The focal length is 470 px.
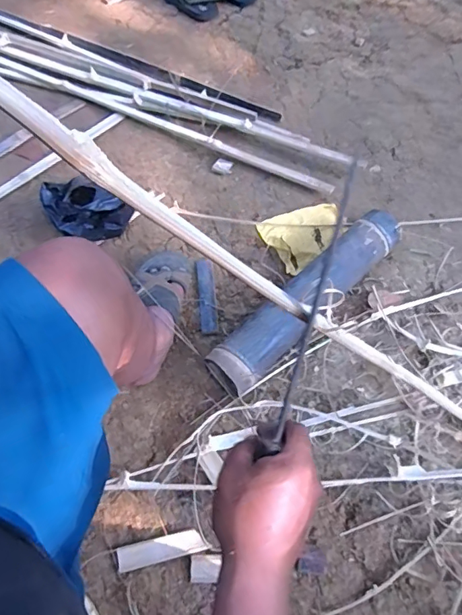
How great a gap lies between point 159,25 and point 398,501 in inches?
56.05

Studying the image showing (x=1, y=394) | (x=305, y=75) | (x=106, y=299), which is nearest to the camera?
(x=1, y=394)

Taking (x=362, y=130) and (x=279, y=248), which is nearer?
(x=279, y=248)

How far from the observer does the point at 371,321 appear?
91.9 centimetres

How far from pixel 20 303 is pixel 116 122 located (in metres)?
0.948

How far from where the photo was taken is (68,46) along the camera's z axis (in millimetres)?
1302

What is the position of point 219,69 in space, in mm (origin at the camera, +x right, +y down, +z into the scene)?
(-33, -661, 1308)

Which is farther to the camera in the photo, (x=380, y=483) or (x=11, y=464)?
(x=380, y=483)

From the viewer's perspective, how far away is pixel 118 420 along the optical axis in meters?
0.840

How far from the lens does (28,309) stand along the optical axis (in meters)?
0.386

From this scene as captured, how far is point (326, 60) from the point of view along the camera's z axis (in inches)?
53.89

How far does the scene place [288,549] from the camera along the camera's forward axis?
0.354 m

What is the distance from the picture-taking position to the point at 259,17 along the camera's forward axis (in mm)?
1438

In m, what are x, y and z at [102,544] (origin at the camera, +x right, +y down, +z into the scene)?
(-0.199, 0.367, 0.731)

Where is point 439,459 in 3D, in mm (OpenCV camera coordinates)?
(355, 259, 802)

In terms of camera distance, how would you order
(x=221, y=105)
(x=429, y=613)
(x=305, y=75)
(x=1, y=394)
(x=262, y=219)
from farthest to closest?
(x=305, y=75) > (x=221, y=105) > (x=262, y=219) > (x=429, y=613) > (x=1, y=394)

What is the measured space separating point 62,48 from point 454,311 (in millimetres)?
1207

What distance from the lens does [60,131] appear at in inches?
9.23

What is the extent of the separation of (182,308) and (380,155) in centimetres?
64.0

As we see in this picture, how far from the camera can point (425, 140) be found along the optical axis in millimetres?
1201

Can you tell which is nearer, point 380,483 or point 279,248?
point 380,483

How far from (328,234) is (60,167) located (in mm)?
656

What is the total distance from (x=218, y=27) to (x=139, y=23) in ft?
0.791
